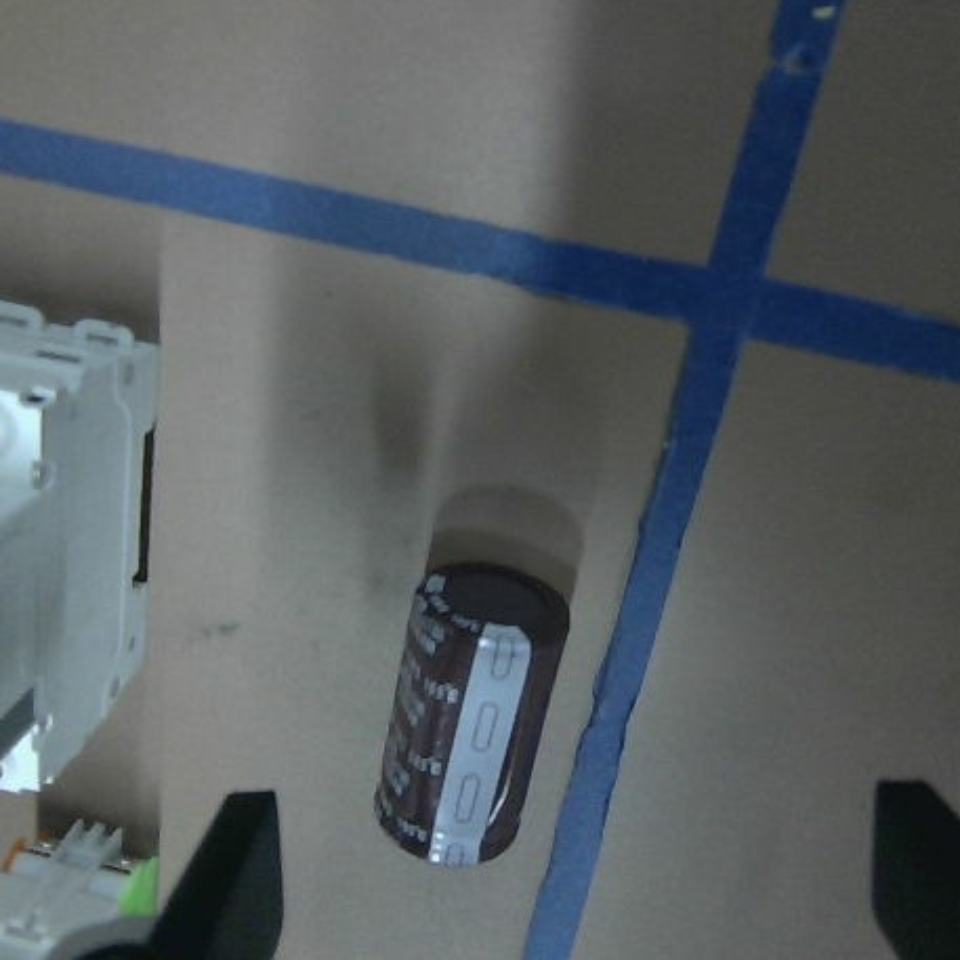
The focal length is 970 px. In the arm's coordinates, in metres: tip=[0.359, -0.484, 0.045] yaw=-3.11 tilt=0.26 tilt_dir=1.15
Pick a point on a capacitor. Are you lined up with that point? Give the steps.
Capacitor: at (484, 635)
Where the gripper would land: (578, 661)
Offset right in the image ≈ -0.015 m
Offset up in the image ≈ 0.021 m
Image right, in the arm's axes = (cos(yaw), sin(yaw)) = (cos(-3.11), sin(-3.11)) = (-1.000, -0.032)
Image up, in the arm's axes = (-sin(yaw), cos(yaw)) = (0.032, -1.000)
Move = offset right × image right + offset up × image up = -0.015 × (-1.000, -0.032) + 0.021 × (0.032, -1.000) = (0.016, -0.021) m
New position = tip + move = (0.359, -0.484) + (0.016, -0.021) = (0.375, -0.505) m
Length of the move = √(0.016² + (-0.021)²) = 0.026 m
Lined up (within 0.02 m)? 0.026 ≥ 0.02, so no
